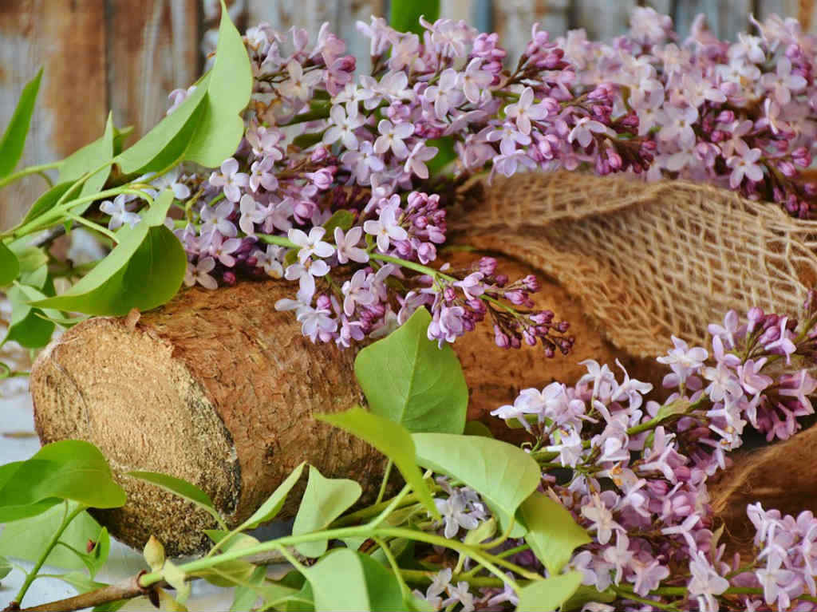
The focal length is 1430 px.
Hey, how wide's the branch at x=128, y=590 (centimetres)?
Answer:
0.5 cm, roughly.
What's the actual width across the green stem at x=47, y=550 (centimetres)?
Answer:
It measures about 0.2 cm.
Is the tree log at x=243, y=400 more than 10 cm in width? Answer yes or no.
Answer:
no
